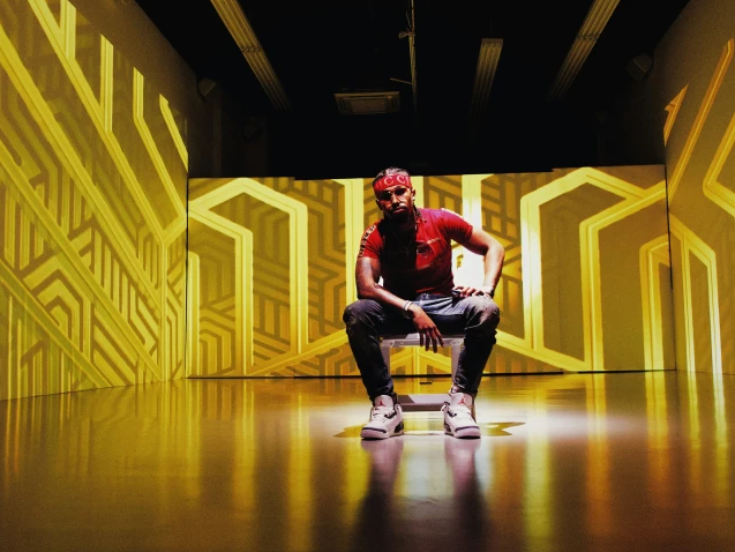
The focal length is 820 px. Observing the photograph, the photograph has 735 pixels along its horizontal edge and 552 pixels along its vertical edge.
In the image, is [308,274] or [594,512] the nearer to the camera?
[594,512]

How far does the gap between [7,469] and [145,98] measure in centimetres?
517

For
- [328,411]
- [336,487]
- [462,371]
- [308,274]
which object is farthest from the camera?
[308,274]

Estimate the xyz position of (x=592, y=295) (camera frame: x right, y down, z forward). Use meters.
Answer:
(2.04, 0.17, 7.41)

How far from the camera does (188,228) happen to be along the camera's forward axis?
7.62 metres

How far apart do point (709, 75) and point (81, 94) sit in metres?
4.69

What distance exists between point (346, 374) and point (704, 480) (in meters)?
5.93

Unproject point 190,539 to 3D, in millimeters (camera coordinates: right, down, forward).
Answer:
(-264, 394, 1218)

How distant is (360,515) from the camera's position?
137 cm

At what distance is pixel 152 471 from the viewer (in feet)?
6.15

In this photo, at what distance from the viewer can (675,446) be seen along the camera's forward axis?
7.23 feet

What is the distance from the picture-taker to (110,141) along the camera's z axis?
19.2 ft

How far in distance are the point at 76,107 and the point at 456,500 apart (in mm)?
4618

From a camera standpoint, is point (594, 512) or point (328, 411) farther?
point (328, 411)

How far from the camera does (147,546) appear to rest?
118 cm

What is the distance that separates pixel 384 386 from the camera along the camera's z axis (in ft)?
9.02

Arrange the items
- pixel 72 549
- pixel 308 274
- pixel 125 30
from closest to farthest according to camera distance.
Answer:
pixel 72 549
pixel 125 30
pixel 308 274

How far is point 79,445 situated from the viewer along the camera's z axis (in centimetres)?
239

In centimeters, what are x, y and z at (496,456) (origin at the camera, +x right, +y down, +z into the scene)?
(33, 46, 207)

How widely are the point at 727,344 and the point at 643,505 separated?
532 centimetres

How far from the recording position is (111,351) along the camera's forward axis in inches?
228

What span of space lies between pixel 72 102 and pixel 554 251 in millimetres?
4308

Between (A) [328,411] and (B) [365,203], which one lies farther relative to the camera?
(B) [365,203]
